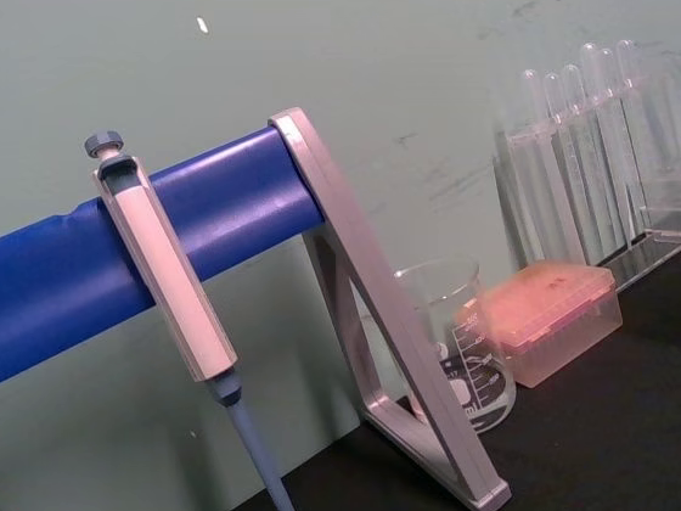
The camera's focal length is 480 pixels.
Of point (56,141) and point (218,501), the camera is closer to point (56,141).
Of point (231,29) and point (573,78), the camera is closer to point (231,29).
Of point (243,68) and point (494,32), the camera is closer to point (243,68).
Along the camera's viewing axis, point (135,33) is 39.2 cm out.
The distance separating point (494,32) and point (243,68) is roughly 28.9 cm.
